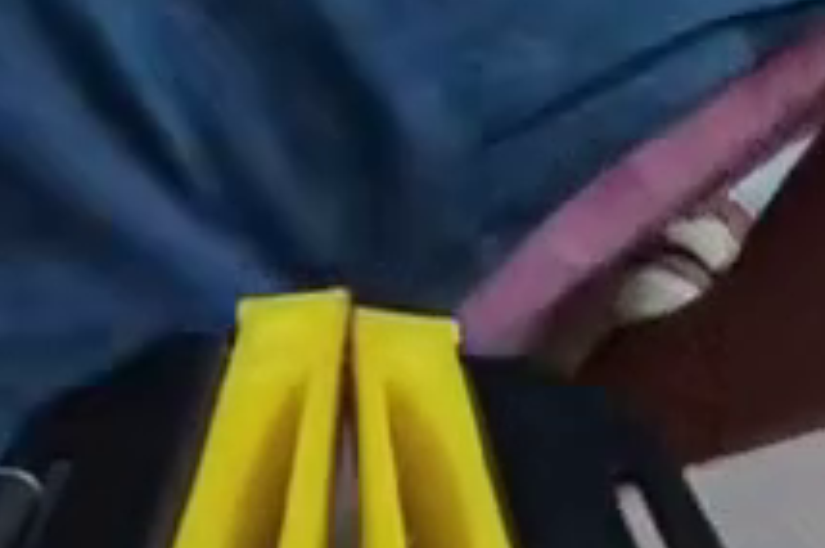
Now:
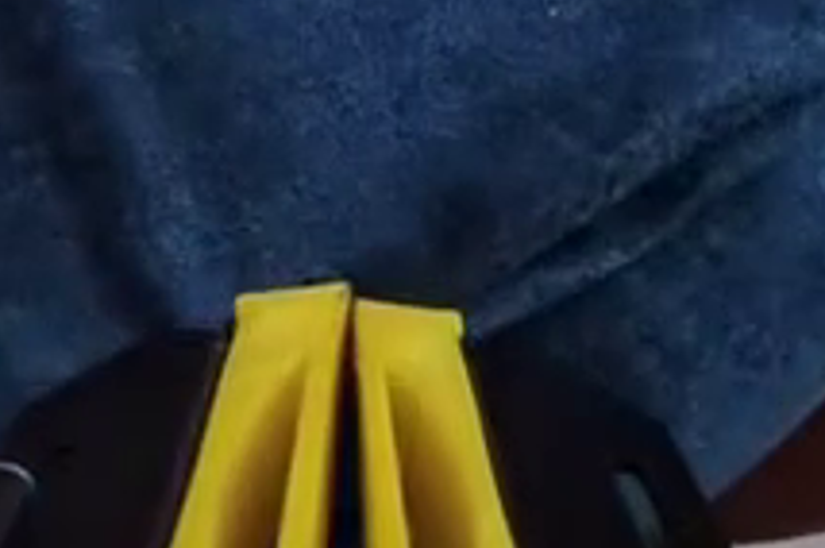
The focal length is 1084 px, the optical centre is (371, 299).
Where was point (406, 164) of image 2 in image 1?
[34, 6]
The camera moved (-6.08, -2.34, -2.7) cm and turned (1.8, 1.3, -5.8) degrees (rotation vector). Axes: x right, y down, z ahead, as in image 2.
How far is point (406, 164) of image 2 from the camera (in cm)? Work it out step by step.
Match in image 1: (34, 6)
Lens distortion: too large to triangulate
Depth by eye ≈ 19.7 cm
